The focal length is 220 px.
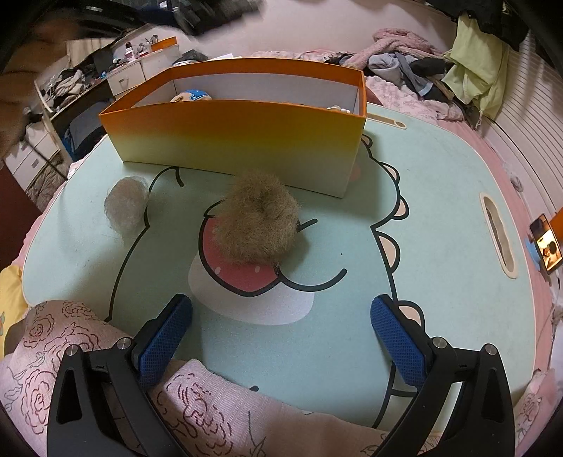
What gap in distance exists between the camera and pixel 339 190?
0.469 ft

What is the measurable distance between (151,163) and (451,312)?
272 millimetres

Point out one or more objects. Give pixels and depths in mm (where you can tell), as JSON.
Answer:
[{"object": "brown pompom", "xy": [260, 222], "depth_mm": 111}, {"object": "grey pompom", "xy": [127, 203]}]

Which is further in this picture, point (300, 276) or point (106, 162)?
point (106, 162)

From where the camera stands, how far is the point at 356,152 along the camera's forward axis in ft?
0.370

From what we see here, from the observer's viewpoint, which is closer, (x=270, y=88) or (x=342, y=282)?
(x=342, y=282)

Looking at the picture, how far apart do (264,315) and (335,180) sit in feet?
0.309

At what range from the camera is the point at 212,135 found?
0.131m

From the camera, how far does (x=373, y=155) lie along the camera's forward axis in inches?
6.89

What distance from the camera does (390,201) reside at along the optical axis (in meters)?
0.146

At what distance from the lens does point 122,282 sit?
117 mm

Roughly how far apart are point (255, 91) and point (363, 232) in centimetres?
19.3

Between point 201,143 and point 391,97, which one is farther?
point 391,97

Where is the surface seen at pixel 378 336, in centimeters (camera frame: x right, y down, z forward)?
(5.2, 5.2, 9.7)

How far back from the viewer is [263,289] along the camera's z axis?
115mm

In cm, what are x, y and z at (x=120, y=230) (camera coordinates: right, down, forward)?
(-11.7, -0.5, 12.9)

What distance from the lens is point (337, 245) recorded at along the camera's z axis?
12.8 cm

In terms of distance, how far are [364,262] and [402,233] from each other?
0.039 metres
